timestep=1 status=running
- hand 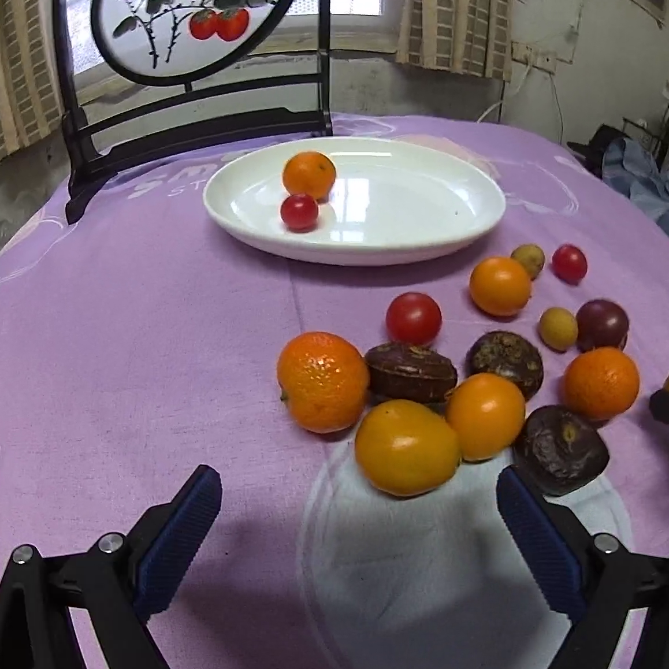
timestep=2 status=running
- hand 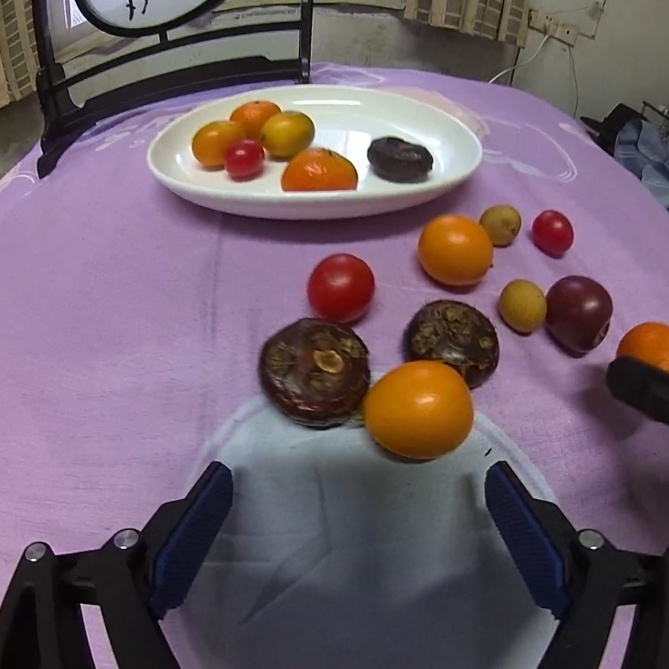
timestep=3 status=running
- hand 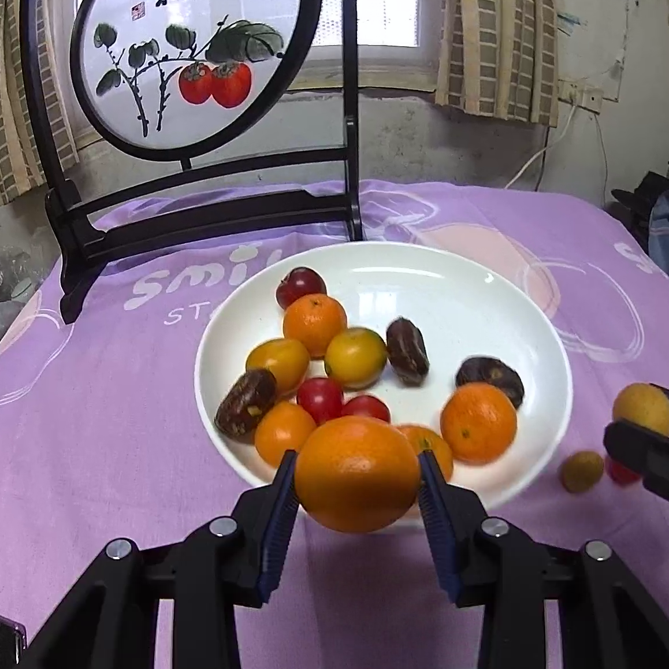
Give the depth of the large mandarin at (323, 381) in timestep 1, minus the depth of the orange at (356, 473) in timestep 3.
4.4 centimetres

